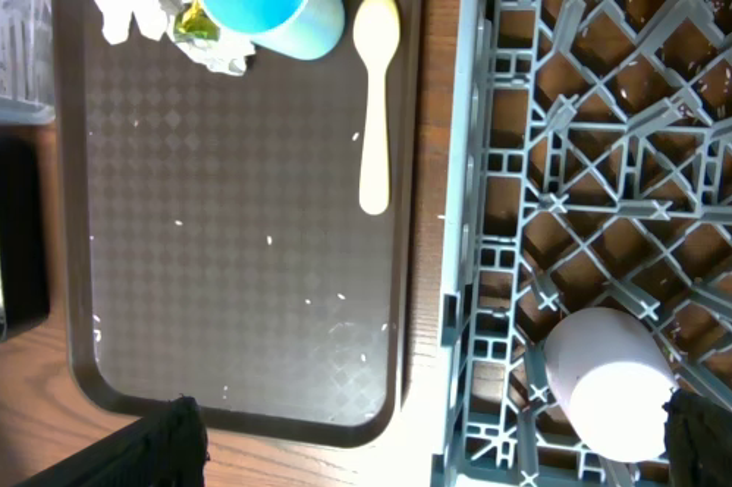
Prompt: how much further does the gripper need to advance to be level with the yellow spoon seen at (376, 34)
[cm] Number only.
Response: 30.7

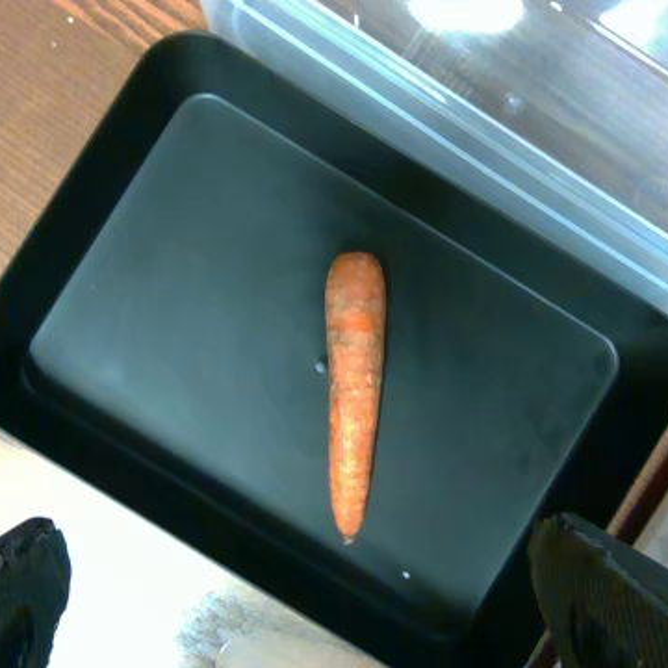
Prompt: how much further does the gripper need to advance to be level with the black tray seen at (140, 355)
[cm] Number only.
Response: 18.0

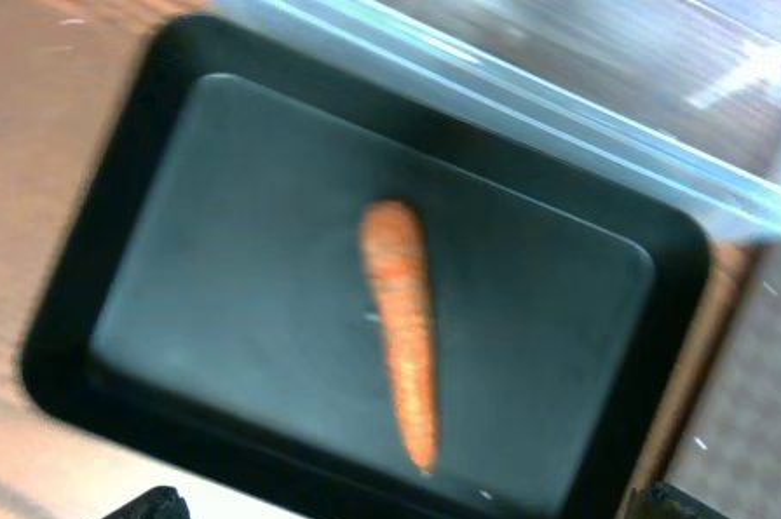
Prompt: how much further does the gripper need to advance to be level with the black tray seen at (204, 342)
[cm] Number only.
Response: 17.3

